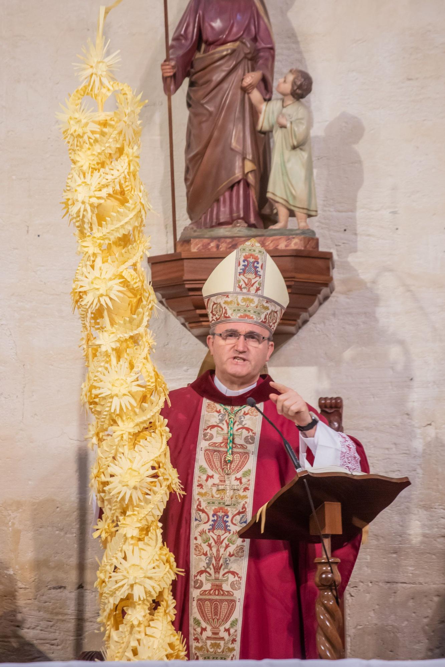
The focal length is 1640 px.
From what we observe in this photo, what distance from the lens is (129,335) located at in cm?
450

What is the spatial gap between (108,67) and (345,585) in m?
2.28

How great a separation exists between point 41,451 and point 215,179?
6.41 ft

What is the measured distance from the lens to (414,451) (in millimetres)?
9094

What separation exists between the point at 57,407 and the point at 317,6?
2930mm

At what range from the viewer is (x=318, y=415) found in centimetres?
718

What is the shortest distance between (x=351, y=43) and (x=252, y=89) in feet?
4.90

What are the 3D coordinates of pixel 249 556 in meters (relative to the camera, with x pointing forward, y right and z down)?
(6.55, 0.11, 0.89)

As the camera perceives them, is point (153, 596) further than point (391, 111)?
No

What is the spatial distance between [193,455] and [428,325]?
2.75 m

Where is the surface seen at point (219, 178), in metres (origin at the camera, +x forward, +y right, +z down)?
(8.62, -0.02, -0.81)

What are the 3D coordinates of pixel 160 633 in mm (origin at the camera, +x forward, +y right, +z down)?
(4480, -170, 819)

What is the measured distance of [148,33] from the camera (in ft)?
33.5

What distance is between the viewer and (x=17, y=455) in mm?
9422

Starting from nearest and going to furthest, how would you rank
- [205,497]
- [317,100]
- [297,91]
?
[205,497] → [297,91] → [317,100]

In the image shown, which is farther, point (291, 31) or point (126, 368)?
point (291, 31)

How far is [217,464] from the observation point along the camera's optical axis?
691cm

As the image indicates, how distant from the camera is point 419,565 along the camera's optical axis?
8875 millimetres

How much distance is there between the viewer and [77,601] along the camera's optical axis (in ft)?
29.8

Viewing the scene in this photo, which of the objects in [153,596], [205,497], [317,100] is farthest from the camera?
[317,100]

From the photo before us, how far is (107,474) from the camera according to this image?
4.47 metres

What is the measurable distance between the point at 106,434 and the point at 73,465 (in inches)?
180

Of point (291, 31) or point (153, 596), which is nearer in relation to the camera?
point (153, 596)
